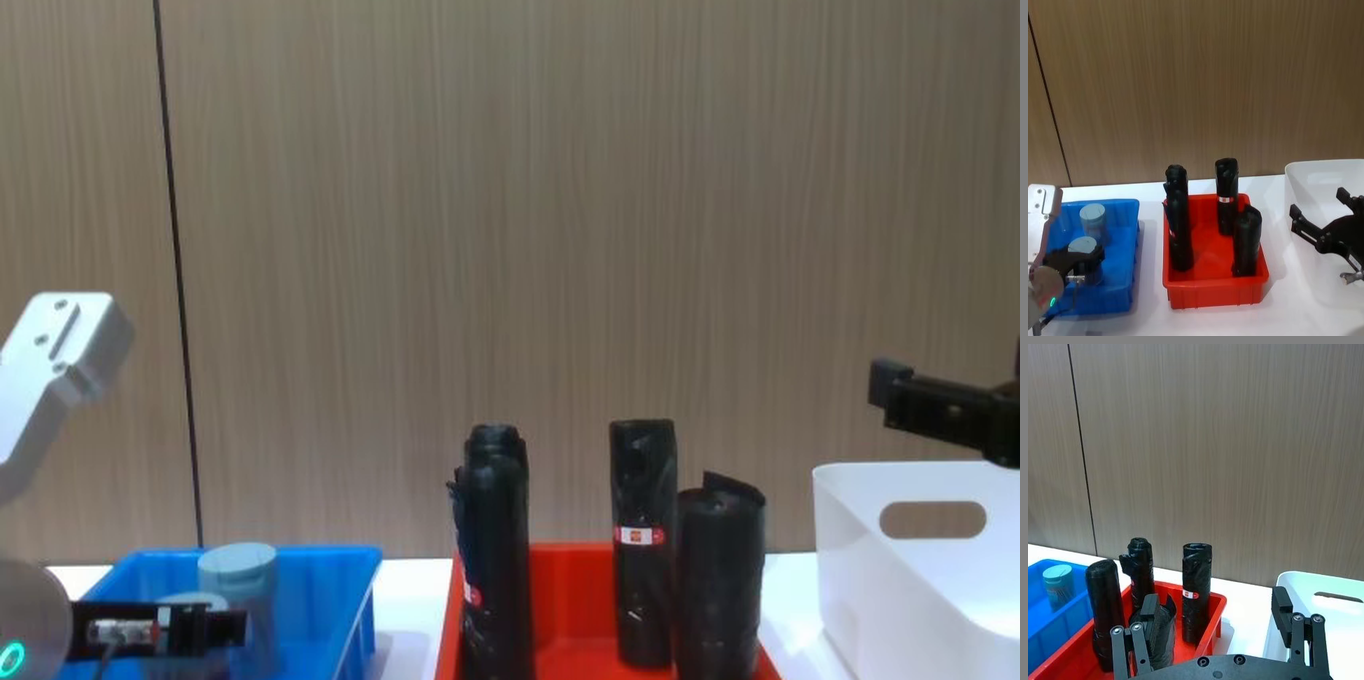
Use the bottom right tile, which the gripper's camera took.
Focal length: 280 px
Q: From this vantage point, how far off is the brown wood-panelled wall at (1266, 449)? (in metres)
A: 0.521 metres
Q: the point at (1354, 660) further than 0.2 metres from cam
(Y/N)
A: Y
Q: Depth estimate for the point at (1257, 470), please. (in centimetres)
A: 54.0 centimetres
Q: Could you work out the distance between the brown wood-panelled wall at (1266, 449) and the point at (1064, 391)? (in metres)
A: 0.474 metres
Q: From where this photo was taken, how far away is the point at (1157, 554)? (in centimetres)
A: 68.7 centimetres
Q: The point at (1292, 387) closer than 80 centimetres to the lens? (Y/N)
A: Y
